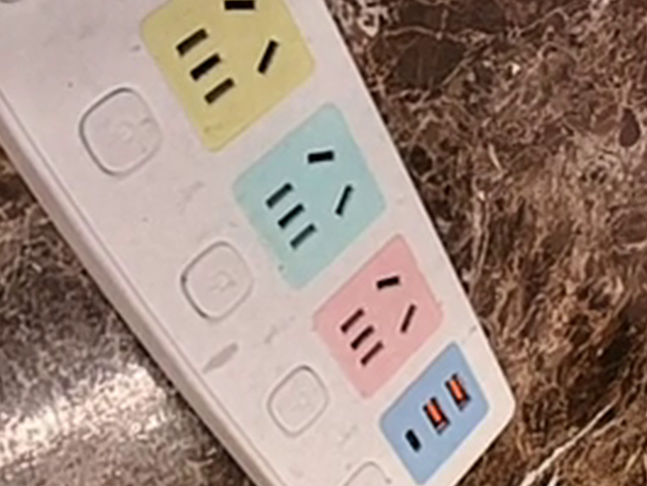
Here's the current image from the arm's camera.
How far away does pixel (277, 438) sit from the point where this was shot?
0.208 m
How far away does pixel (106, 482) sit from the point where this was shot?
0.216 m
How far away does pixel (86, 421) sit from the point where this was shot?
0.209 m
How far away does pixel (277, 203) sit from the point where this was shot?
0.193 m
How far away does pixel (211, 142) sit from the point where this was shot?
0.179 m
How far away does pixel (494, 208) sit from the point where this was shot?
0.285 m
